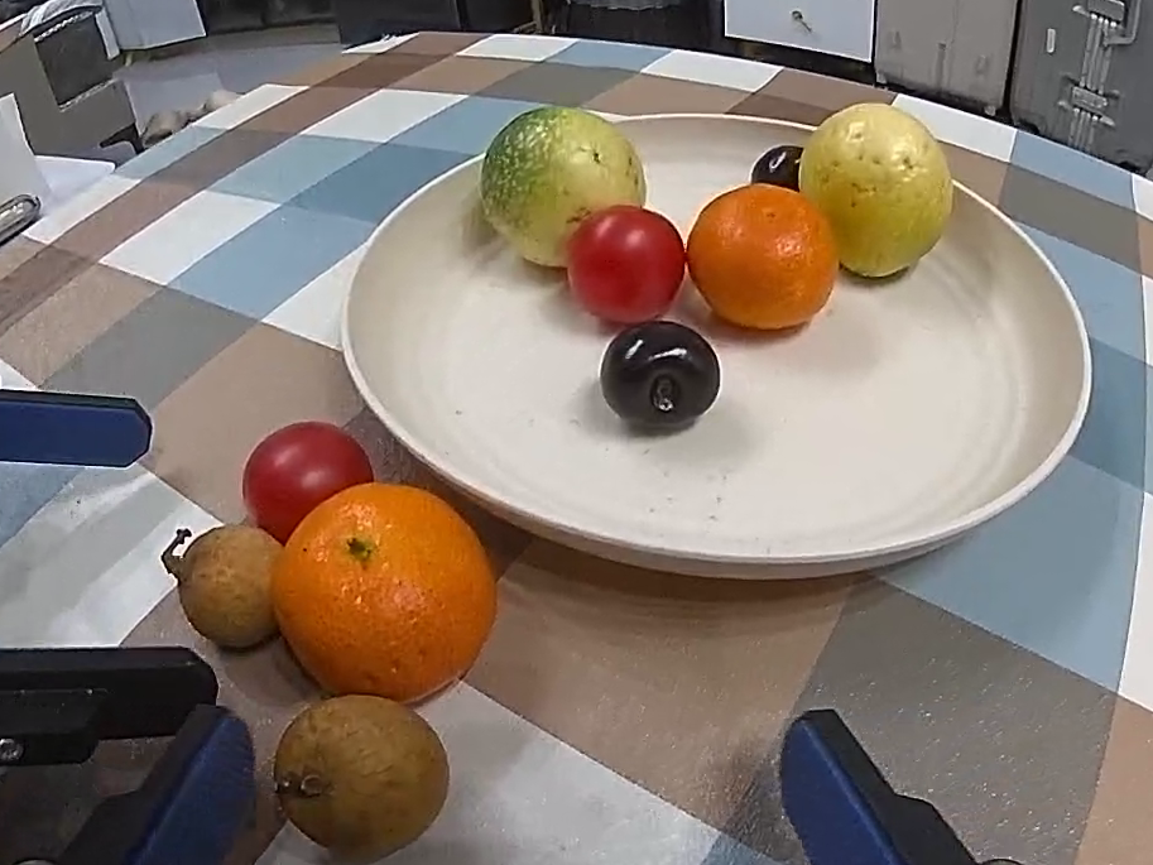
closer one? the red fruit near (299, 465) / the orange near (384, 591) The orange
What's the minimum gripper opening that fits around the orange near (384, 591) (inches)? 1.6 inches
